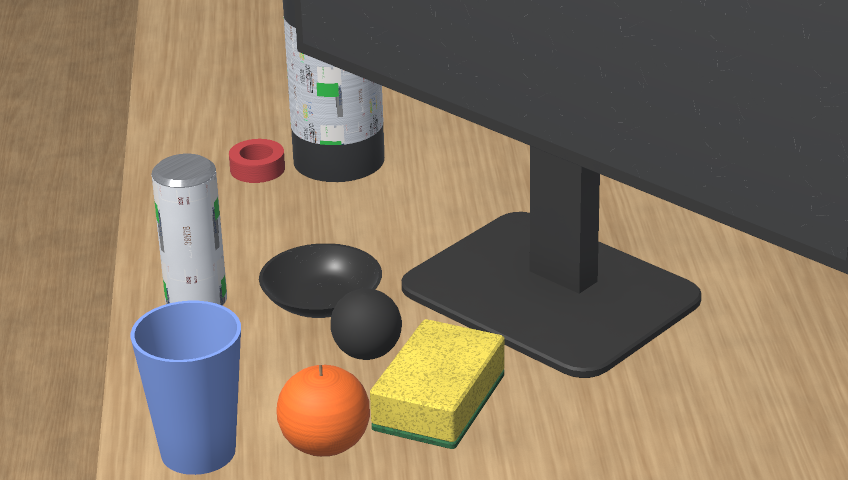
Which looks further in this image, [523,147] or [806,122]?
[523,147]

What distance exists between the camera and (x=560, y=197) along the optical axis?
1.720 meters

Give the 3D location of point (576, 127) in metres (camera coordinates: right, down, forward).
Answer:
(0.123, -0.091, 1.659)

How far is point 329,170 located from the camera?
1940 mm

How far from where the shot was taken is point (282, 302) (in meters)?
1.723

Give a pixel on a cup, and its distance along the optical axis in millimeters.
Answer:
(191, 386), 1514 millimeters

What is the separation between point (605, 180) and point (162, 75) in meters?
0.504

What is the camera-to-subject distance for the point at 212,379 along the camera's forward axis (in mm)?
1518

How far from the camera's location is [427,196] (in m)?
1.919

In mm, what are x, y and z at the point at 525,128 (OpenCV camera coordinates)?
(84, -92, 1700)

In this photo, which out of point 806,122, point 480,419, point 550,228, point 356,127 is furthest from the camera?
point 356,127

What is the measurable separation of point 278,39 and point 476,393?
2.356ft

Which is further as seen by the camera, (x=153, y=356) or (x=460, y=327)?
(x=460, y=327)

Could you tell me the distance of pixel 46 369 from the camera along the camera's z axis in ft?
10.261

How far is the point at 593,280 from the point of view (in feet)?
5.781

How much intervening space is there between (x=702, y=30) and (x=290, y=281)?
45.5cm

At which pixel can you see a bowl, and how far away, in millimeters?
(317, 277), 1794 millimeters

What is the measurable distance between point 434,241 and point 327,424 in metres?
0.345

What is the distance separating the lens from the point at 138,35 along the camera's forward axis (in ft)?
7.317
